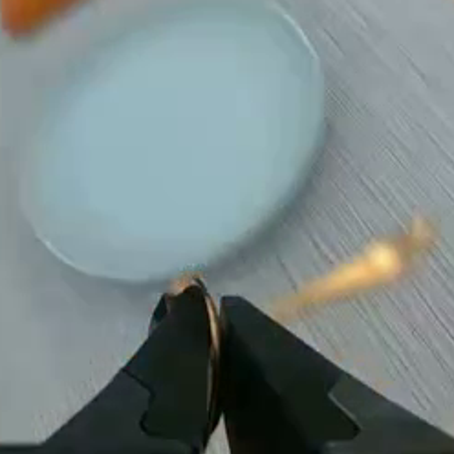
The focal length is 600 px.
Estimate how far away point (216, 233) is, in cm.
32.5
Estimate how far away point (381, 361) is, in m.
0.276
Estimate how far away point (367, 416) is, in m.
0.063
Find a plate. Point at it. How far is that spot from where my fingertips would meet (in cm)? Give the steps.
Where the fingertips would meet: at (206, 317), depth ≈ 10.9 cm
Plate: at (174, 147), depth ≈ 36.8 cm
Ahead = object depth - fingertip depth = 36.8 - 10.9 = 25.9 cm
Right of the fingertips ≈ 0.5 cm
Down from the fingertips ≈ -6.1 cm
Straight-line distance = √(ahead² + right² + down²) = √(25.9² + 0.5² + (-6.1)²) = 26.6 cm
